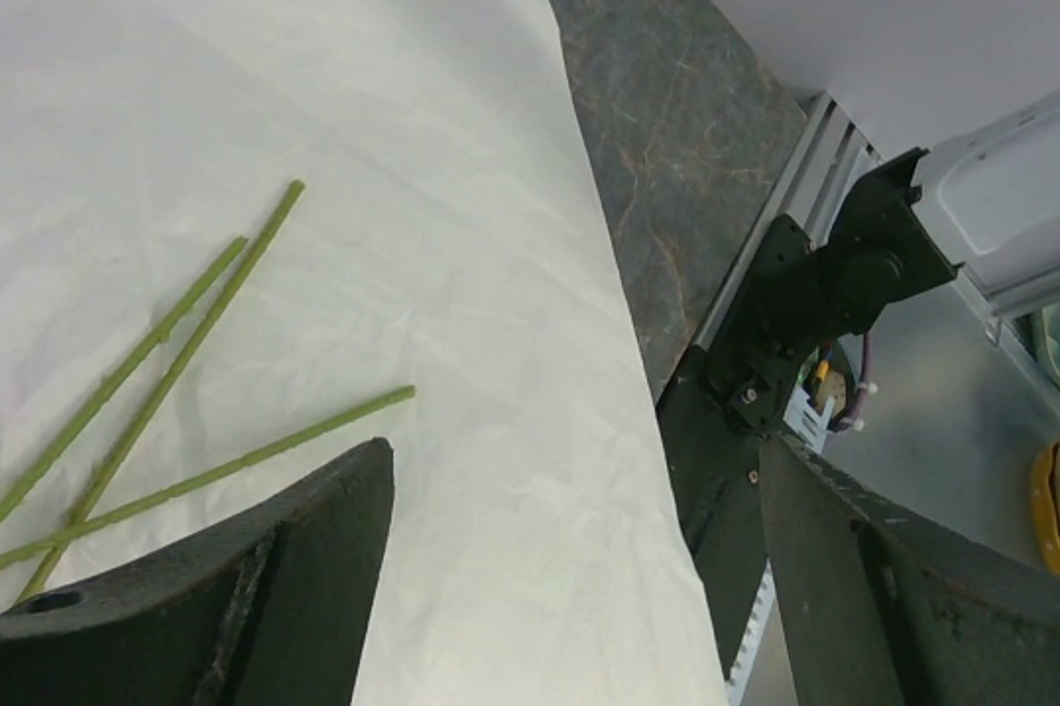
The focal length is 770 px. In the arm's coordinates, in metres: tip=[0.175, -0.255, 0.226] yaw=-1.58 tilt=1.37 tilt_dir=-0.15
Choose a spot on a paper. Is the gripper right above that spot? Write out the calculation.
Paper: at (172, 50)
Going straight down, the gripper lands at: (281, 596)
Error right in the picture ≈ -0.093 m
Error up in the picture ≈ 0.239 m
Picture right, in the arm's axes = (cos(yaw), sin(yaw)) = (cos(-1.58), sin(-1.58)) = (-0.009, -1.000)
Picture up, in the arm's axes = (-sin(yaw), cos(yaw)) = (1.000, -0.009)
Move = error right × picture right + error up × picture up = -0.093 × (-0.009, -1.000) + 0.239 × (1.000, -0.009) = (0.240, 0.091) m
Goal = tip + move = (0.175, -0.255) + (0.240, 0.091) = (0.415, -0.164) m
Distance to move = √(0.240² + 0.091²) = 0.257 m
Lined up (within 0.02 m)? 0.257 ≥ 0.02, so no
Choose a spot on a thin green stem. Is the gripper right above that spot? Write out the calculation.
Thin green stem: at (14, 494)
Going straight down, the gripper lands at: (281, 596)
Error right in the picture ≈ -0.097 m
Error up in the picture ≈ 0.025 m
Picture right, in the arm's axes = (cos(yaw), sin(yaw)) = (cos(-1.58), sin(-1.58)) = (-0.009, -1.000)
Picture up, in the arm's axes = (-sin(yaw), cos(yaw)) = (1.000, -0.009)
Move = error right × picture right + error up × picture up = -0.097 × (-0.009, -1.000) + 0.025 × (1.000, -0.009) = (0.026, 0.097) m
Goal = tip + move = (0.175, -0.255) + (0.026, 0.097) = (0.201, -0.158) m
Distance to move = √(0.026² + 0.097²) = 0.100 m
Lined up (within 0.02 m)? 0.100 ≥ 0.02, so no
